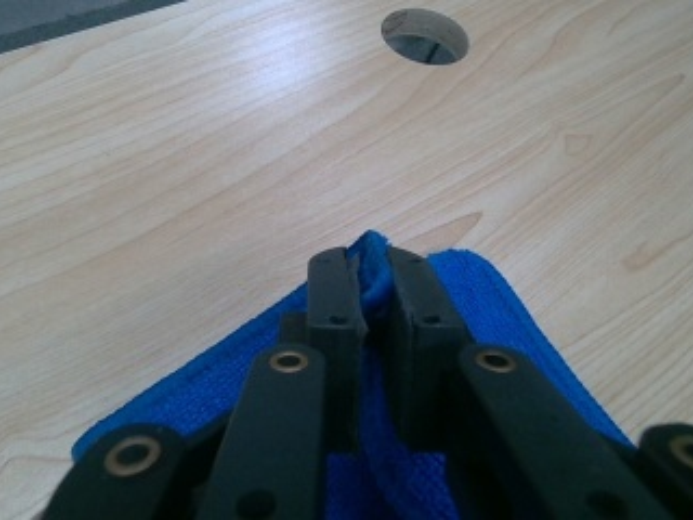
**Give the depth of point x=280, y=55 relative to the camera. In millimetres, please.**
Approx. 235 millimetres

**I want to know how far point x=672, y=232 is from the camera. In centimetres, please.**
Approx. 21.5 centimetres

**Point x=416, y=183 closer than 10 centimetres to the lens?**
No

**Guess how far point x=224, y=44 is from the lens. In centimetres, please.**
Approx. 23.4 centimetres

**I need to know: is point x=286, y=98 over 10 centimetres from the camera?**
Yes

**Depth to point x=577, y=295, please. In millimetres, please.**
Approx. 190 millimetres

